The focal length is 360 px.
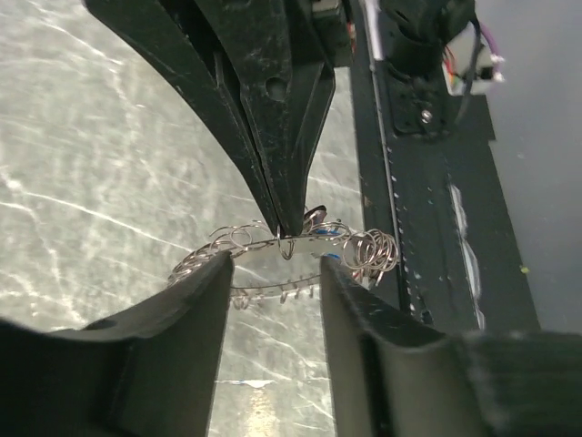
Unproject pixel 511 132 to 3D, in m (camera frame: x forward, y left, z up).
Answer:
(0.406, -0.255, 0.102)

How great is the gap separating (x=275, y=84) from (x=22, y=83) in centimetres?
56.7

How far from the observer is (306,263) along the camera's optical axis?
37.6 cm

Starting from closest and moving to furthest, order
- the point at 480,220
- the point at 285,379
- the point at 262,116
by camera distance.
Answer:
the point at 262,116 → the point at 285,379 → the point at 480,220

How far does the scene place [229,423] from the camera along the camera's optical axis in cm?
33.0

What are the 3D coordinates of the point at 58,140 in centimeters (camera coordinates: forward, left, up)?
(46.4, 30.4, 10.5)

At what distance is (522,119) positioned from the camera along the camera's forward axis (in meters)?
0.41

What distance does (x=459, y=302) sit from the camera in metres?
0.35

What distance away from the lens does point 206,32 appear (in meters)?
0.11

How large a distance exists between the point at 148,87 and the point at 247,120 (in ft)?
1.37

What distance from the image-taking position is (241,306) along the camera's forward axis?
1.202 ft

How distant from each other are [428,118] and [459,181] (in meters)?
0.09

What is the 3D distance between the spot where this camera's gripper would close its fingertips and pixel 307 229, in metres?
0.04

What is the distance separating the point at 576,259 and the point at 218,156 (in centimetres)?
39.8

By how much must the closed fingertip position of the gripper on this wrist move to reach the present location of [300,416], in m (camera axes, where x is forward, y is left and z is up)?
(0.177, -0.016, -0.163)

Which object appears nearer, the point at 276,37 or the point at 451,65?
the point at 276,37

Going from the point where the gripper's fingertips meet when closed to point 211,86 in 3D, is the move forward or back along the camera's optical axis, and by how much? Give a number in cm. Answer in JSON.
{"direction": "back", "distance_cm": 3.3}

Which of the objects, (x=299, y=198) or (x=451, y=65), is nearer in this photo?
(x=299, y=198)

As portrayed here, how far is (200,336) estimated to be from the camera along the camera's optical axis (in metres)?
0.10

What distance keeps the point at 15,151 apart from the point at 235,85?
0.49 meters

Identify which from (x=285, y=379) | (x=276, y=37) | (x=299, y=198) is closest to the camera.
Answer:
(x=276, y=37)

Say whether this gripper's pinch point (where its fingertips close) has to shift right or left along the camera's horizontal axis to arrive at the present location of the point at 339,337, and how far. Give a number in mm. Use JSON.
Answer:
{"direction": "right", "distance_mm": 19}

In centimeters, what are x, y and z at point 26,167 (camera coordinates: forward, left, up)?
(45.3, 33.9, 6.9)

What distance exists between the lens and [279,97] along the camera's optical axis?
117 millimetres

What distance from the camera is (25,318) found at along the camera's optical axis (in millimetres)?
382

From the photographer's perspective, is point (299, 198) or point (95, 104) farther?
point (95, 104)

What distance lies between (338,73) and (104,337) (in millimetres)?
462
